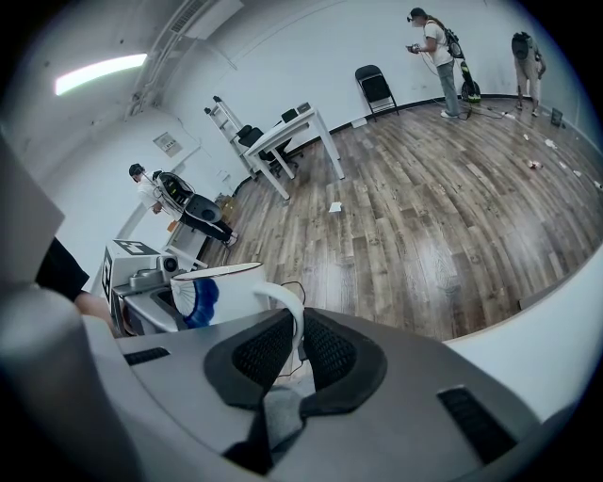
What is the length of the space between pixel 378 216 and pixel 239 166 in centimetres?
326.3

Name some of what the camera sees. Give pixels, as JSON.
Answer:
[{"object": "cup", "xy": [227, 287]}]

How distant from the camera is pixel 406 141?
1.25m

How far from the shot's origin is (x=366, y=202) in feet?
3.73

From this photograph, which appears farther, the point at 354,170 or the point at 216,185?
the point at 216,185

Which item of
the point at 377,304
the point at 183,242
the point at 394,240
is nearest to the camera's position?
the point at 377,304

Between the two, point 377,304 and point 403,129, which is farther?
point 403,129

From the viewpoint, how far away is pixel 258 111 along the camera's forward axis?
216.4 cm

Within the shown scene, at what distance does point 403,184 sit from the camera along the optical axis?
1011 millimetres

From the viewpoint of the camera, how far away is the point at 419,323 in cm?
53.4

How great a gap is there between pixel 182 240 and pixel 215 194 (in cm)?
130.1

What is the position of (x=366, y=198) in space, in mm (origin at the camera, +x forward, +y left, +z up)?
(1155, -598, 348)

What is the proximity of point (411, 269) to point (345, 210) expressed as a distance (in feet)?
2.36

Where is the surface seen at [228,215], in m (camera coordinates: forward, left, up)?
(2.659, 1.402, 0.454)

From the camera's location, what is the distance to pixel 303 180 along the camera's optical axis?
75.77 inches

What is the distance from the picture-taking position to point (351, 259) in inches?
37.21

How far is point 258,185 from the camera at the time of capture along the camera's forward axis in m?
2.76

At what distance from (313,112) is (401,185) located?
995 mm
